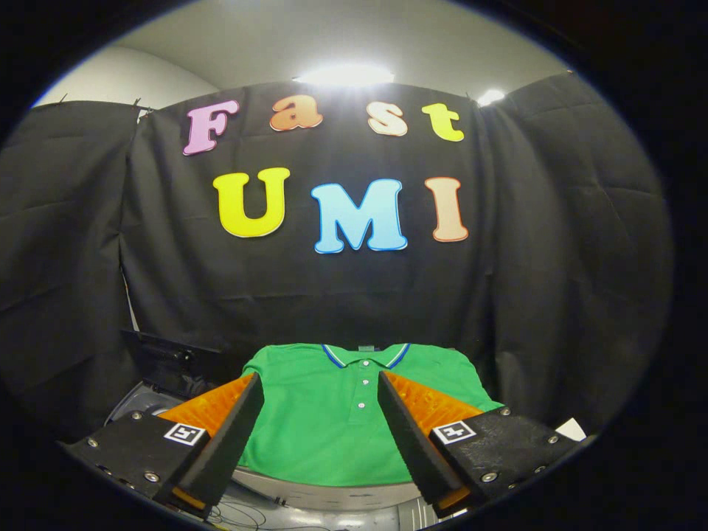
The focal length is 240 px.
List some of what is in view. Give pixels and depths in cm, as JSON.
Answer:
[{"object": "dark panel", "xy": [175, 363], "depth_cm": 39.8}]

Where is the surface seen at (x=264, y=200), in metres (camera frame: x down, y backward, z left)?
(-0.305, -0.901, 0.356)

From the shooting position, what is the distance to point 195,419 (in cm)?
6.9

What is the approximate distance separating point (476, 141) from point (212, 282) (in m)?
1.323

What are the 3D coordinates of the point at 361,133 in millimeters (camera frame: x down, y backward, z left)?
(-623, -861, -48)

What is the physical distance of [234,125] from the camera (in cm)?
82.4

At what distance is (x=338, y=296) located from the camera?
94.6cm

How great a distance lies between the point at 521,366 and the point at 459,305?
40.4 centimetres

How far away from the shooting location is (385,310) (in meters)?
0.949

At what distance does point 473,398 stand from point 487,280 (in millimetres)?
742

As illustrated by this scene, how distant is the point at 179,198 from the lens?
80.7 centimetres

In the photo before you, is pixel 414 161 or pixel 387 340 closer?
pixel 414 161

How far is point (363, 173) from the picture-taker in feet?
2.898

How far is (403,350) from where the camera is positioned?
15.19 inches

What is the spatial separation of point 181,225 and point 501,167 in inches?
53.21

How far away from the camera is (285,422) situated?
0.229m
